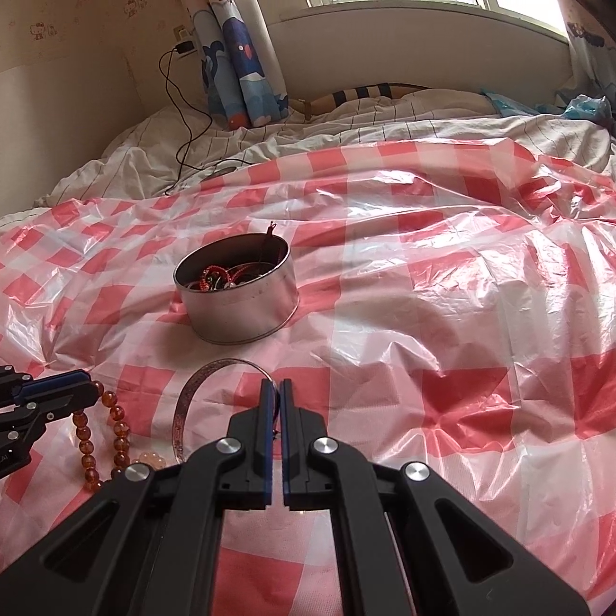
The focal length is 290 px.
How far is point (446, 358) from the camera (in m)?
0.147
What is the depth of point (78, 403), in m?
0.150
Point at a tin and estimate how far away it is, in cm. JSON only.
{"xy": [240, 296], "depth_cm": 19.9}
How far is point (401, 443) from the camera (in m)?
0.128
